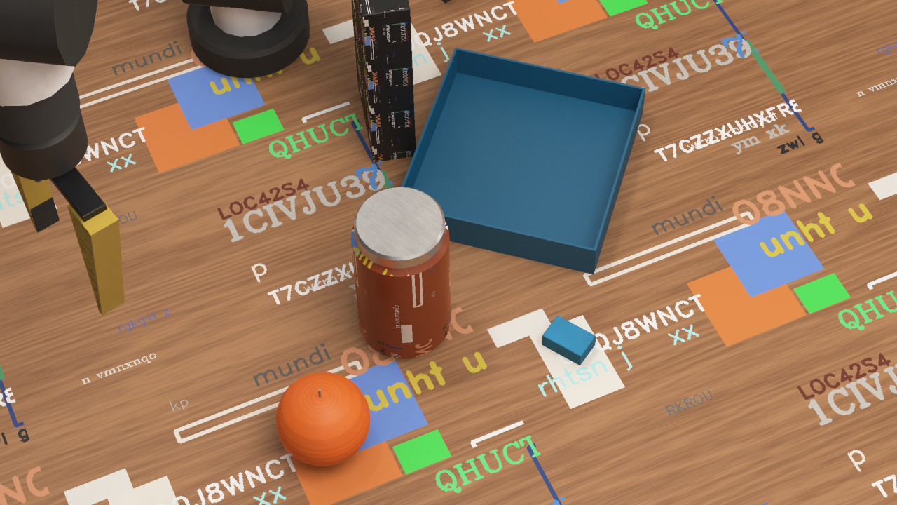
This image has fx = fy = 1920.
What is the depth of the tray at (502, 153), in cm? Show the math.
Actual span ~ 18.8 cm
Edge pixels: (421, 135), (621, 181)
Span in pixels = sqrt((621 - 421)**2 + (181 - 135)**2) = 205 px
Depth = focal length * actual span / span in pixels = 1920 * 18.8 / 205 = 176.1 cm
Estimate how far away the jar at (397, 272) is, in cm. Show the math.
Actual span ~ 7.7 cm
Edge pixels: (354, 273), (449, 271)
Span in pixels = sqrt((449 - 354)**2 + (273 - 271)**2) = 95 px
Depth = focal length * actual span / span in pixels = 1920 * 7.7 / 95 = 155.6 cm
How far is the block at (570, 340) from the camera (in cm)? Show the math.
Actual span ~ 4.1 cm
Edge pixels: (547, 328), (589, 351)
Span in pixels = sqrt((589 - 547)**2 + (351 - 328)**2) = 48 px
Depth = focal length * actual span / span in pixels = 1920 * 4.1 / 48 = 164.0 cm
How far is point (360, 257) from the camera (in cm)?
152.7
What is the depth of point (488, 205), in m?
1.712
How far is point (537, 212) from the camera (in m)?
1.707
